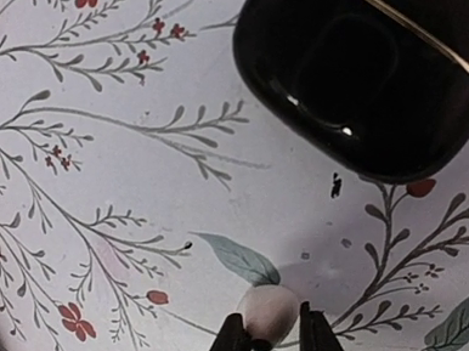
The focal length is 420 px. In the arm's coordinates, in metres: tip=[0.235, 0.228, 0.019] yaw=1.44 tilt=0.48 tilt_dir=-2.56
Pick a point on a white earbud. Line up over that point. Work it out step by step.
White earbud: at (269, 307)
Spot straight below the gripper: (287, 306)
Error right in the image: about -0.001 m
Error up in the image: about 0.006 m
Image right, in the arm's axes = (cos(yaw), sin(yaw)) = (cos(1.44), sin(1.44)) = (0.130, 0.991)
Image up, in the arm's axes = (-sin(yaw), cos(yaw)) = (-0.991, 0.130)
Move = error right * image right + error up * image up = -0.001 * (0.130, 0.991) + 0.006 * (-0.991, 0.130) = (-0.006, 0.000) m
Goal = tip + move = (0.235, 0.228) + (-0.006, 0.000) = (0.229, 0.228) m
Distance to move = sqrt((-0.006)^2 + 0.000^2) = 0.006 m
Already lined up (within 0.02 m)? 0.006 < 0.02, so yes
